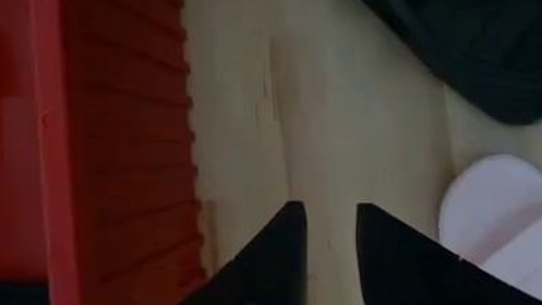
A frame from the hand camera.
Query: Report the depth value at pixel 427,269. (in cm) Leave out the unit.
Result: 7.0
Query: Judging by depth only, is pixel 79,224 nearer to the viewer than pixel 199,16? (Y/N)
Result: Y
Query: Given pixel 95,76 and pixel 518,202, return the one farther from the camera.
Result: pixel 518,202
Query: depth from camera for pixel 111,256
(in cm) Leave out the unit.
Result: 27.0
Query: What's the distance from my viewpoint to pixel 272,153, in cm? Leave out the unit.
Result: 40.0
